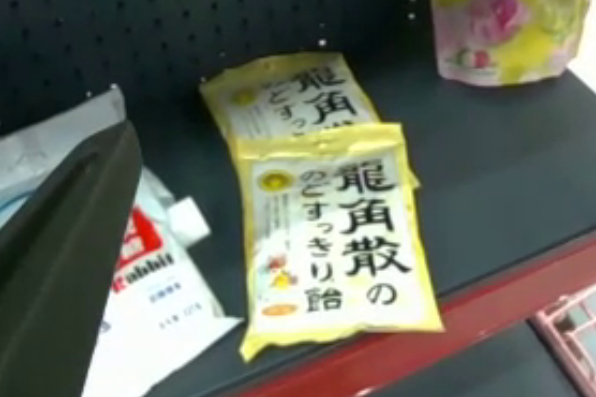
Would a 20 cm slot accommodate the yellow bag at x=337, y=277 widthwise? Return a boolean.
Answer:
true
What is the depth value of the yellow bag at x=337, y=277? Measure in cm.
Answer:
roughly 47.2 cm
